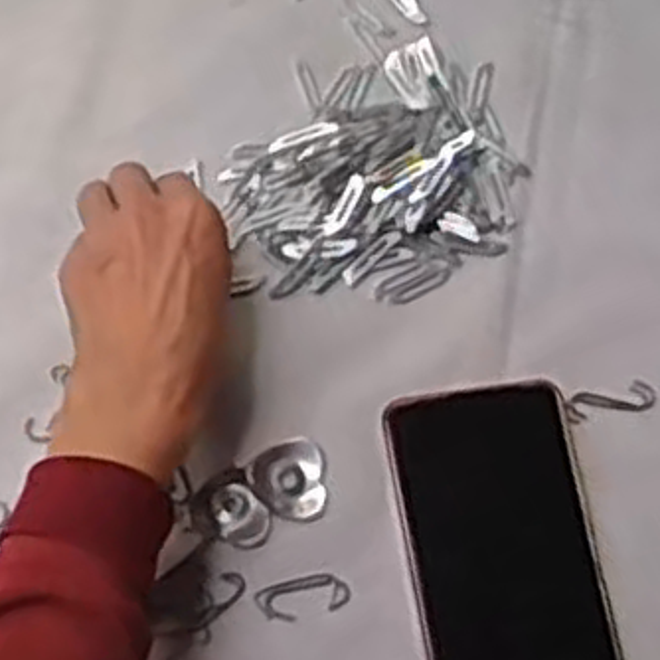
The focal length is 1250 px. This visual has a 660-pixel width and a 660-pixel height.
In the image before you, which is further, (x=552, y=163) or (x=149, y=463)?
(x=552, y=163)

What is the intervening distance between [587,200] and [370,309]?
0.114 m

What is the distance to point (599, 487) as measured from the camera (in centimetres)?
54.3

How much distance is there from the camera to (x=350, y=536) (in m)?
0.531

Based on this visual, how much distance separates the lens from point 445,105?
1.982ft

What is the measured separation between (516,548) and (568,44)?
25.1cm

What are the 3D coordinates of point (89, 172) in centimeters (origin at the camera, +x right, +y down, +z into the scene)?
(-11.3, -7.4, 58.6)

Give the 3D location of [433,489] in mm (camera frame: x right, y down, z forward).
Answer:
(44, 68, 537)

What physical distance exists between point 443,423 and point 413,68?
17.8 centimetres

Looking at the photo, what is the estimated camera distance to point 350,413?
54.9cm

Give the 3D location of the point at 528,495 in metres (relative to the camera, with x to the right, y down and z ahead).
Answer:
(0.084, 0.070, 0.537)

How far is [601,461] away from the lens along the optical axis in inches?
21.54

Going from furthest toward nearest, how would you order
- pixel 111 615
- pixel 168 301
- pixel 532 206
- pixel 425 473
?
1. pixel 532 206
2. pixel 425 473
3. pixel 168 301
4. pixel 111 615

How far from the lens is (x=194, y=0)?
62.7 cm

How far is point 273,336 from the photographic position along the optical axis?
565 millimetres

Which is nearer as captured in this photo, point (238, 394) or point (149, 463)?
point (149, 463)

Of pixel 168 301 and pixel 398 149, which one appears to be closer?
pixel 168 301

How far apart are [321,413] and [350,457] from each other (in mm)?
24

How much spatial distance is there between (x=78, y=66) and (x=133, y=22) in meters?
0.036

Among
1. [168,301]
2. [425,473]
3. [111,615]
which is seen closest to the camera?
[111,615]

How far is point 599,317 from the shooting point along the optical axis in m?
0.577

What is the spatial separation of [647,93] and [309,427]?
9.07 inches

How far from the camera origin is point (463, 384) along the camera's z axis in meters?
0.558
